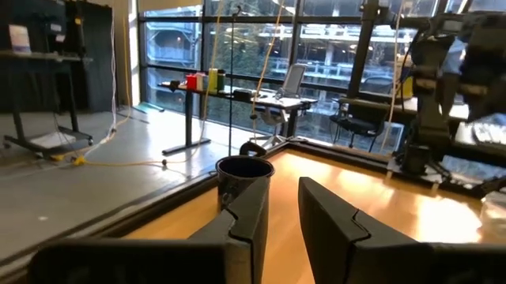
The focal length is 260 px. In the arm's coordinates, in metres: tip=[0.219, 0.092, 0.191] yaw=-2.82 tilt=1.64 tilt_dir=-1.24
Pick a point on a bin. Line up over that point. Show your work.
Bin: at (239, 169)
Going straight down, the gripper lands: below the picture
Error right in the picture ~ -0.024 m
Error up in the picture ~ 0.348 m
Picture right, in the arm's axes = (cos(yaw), sin(yaw)) = (cos(-2.82), sin(-2.82)) = (-0.949, -0.316)
Picture up, in the arm's axes = (-sin(yaw), cos(yaw)) = (0.316, -0.949)
Move = error right * picture right + error up * picture up = -0.024 * (-0.949, -0.316) + 0.348 * (0.316, -0.949) = (0.133, -0.323) m
Goal = tip + move = (0.219, 0.092) + (0.133, -0.323) = (0.352, -0.231) m
Length of the move = sqrt(0.133**2 + (-0.323)**2) = 0.349 m
Lined up to begin with (within 0.02 m)? 0.349 >= 0.02, so no
